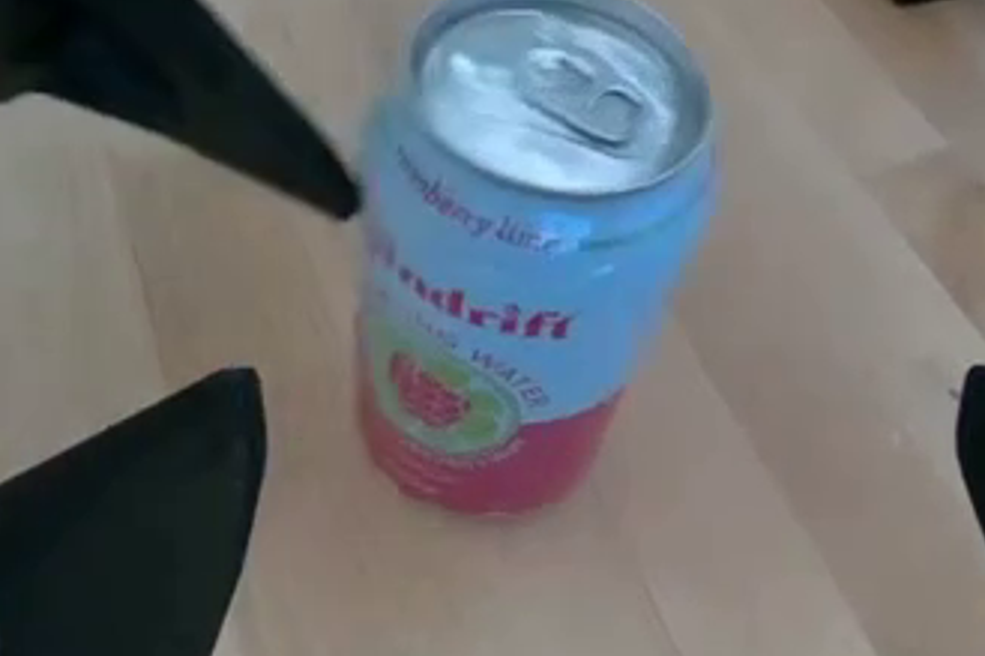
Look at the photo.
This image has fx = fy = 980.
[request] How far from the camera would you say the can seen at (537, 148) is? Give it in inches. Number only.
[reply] 6.3
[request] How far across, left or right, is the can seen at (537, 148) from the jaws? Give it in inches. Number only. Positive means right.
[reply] -0.4
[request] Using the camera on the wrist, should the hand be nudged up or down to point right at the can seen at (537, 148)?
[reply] up
